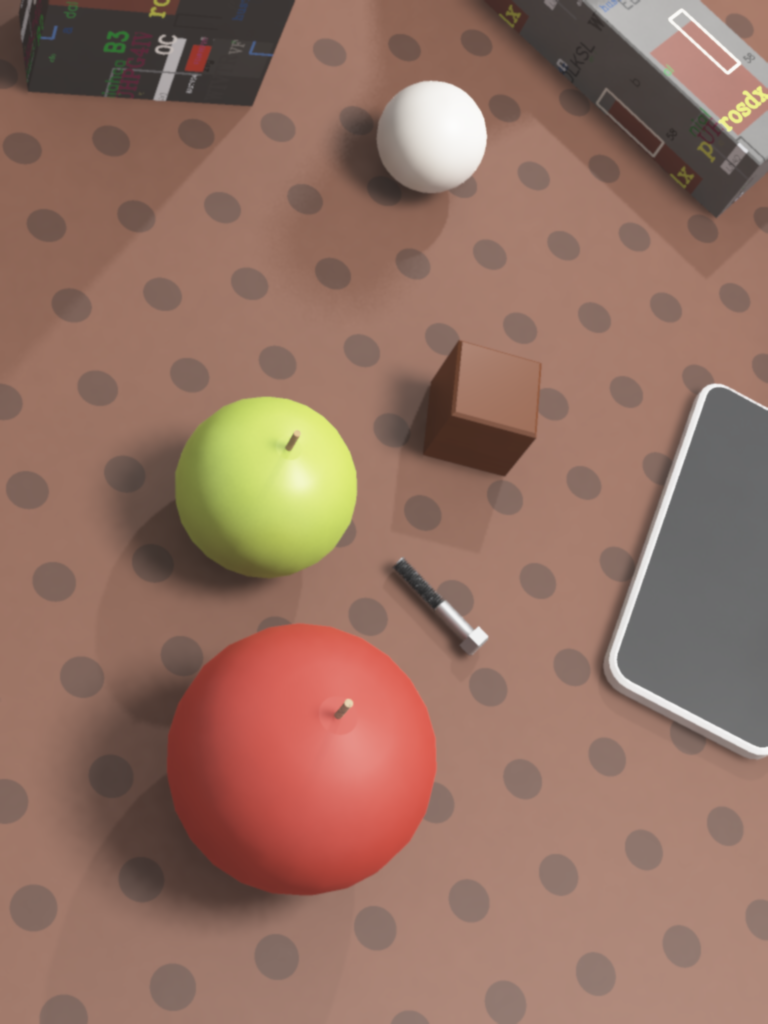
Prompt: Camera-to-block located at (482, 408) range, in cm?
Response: approximately 65.0cm

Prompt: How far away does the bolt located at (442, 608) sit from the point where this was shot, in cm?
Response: approximately 63.7cm

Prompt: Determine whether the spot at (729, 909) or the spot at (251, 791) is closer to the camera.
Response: the spot at (251, 791)

